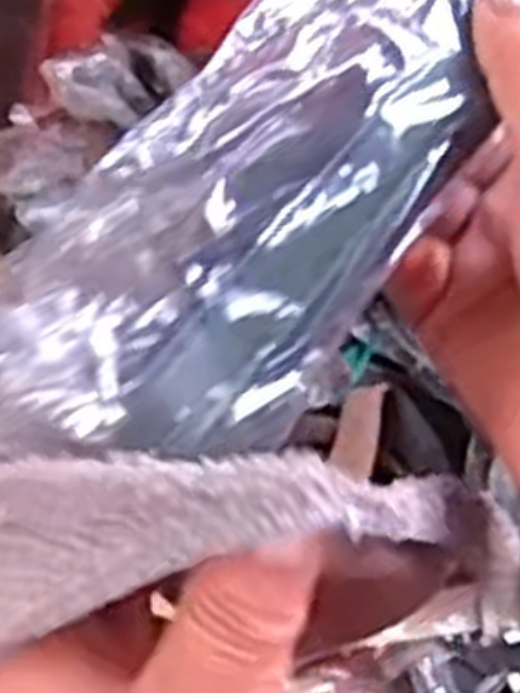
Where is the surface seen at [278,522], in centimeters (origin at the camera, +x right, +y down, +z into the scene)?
(0.3, 3.1, 24.6)

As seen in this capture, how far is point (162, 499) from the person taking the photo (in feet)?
0.85

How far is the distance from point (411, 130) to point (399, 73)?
0.045ft

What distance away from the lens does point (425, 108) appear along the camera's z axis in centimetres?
31.4

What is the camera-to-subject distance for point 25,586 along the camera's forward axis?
26.9 cm

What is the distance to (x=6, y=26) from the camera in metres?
1.10

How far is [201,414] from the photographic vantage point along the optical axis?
0.946 ft

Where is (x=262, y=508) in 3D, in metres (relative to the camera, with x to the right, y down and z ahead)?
(0.001, 0.028, 0.246)

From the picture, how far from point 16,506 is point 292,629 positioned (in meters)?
0.06

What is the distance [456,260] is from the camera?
345mm

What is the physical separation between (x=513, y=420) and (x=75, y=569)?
10.5cm

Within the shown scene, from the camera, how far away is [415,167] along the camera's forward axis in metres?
0.31

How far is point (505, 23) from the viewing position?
31.7 centimetres

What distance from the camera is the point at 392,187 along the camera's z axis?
31.0 centimetres

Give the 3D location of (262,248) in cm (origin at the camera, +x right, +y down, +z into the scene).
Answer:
(0.1, -2.1, 29.5)
